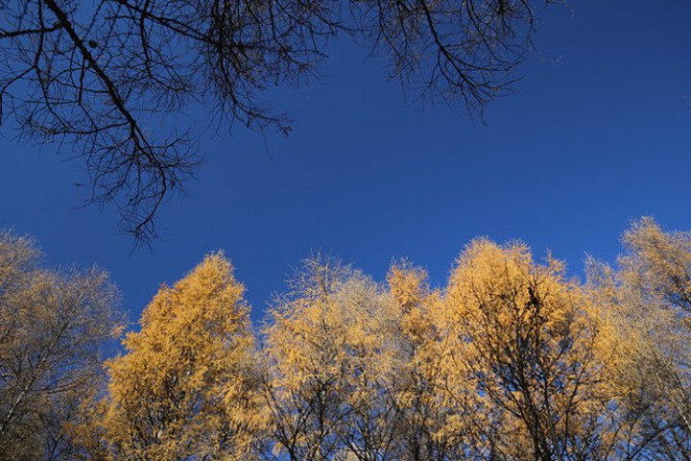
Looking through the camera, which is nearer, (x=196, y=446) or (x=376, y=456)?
(x=376, y=456)

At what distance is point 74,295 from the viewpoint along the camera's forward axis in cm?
886

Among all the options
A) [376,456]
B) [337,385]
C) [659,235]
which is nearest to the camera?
[376,456]

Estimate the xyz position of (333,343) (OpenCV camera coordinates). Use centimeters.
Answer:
(-17, 156, 450)

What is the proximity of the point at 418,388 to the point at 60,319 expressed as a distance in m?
9.17

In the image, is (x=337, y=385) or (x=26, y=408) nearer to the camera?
(x=337, y=385)

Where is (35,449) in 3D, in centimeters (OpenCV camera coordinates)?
(-756, 534, 794)

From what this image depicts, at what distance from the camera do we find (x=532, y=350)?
223 centimetres

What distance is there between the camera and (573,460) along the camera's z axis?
83.5 inches

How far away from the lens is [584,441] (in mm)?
2129

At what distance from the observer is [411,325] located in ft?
33.0

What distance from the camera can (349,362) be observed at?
4672 mm

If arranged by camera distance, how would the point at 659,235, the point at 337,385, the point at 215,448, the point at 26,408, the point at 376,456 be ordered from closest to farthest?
1. the point at 376,456
2. the point at 337,385
3. the point at 215,448
4. the point at 26,408
5. the point at 659,235

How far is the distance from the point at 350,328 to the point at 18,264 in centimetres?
1044

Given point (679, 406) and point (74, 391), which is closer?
point (679, 406)

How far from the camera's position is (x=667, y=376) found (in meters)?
6.56

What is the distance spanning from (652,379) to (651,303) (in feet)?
21.8

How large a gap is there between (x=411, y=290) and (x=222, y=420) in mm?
6783

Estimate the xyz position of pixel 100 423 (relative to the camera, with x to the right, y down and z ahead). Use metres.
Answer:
(-4.59, 3.60, 6.11)

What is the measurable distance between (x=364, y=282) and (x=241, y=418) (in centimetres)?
948

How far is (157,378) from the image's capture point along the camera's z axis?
6113 millimetres

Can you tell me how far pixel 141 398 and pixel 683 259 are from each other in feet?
52.8

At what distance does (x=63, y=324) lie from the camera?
8438mm
